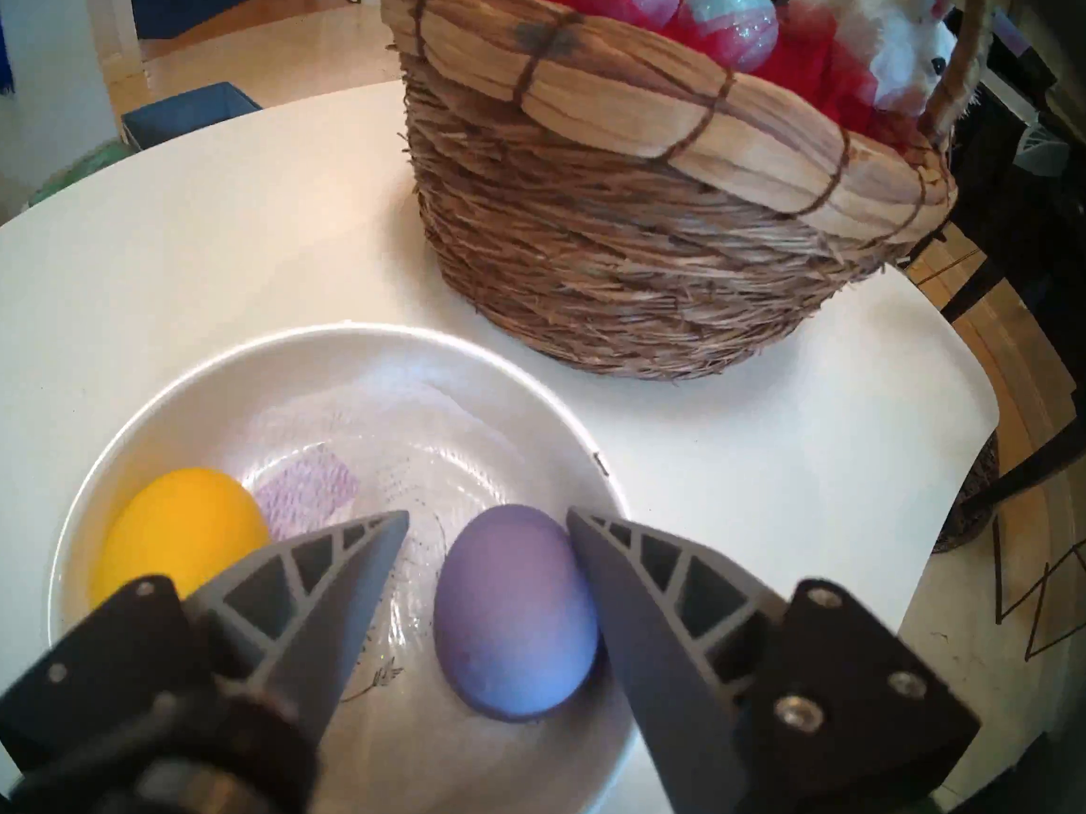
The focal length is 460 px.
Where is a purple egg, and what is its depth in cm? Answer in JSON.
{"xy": [514, 615], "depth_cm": 10.2}
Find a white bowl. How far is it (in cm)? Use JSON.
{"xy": [443, 430], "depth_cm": 14.7}
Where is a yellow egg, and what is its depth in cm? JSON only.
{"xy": [191, 521], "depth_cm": 9.9}
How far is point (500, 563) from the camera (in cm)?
11.1
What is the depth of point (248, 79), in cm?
184.6
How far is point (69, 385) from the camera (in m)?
0.16
